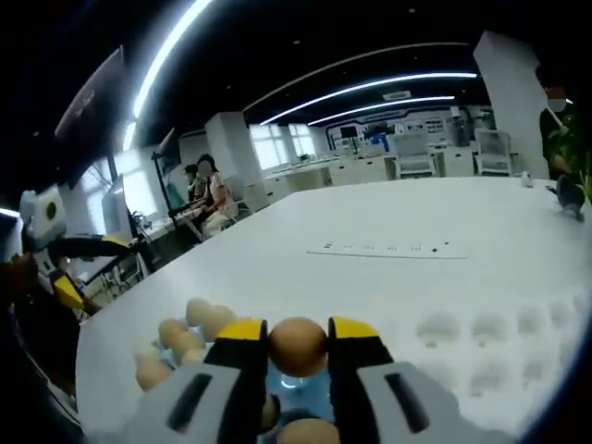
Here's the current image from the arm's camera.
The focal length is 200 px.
1. Say which is more distant from the camera: the surface at <382, 299> or the blue egg tray at <296, 393>.
A: the blue egg tray at <296, 393>
B: the surface at <382, 299>
B: the surface at <382, 299>
2. In this picture, how far from the camera is the brown egg at <298, 346>?
A: 34 mm
B: 21 mm
C: 55 mm
D: 89 mm
D: 89 mm
3. Is it the case that the surface at <404, 357> lies farther from the camera than the surface at <170, 241>?
A: No
B: Yes
A: No
4. Looking at this photo, would you say the surface at <383, 154> is nearer to the camera than the surface at <318, 302>?
A: No
B: Yes
A: No
5. Which is further into the scene, the surface at <342, 280> or the surface at <158, 188>?
A: the surface at <158, 188>
B: the surface at <342, 280>
A: the surface at <158, 188>
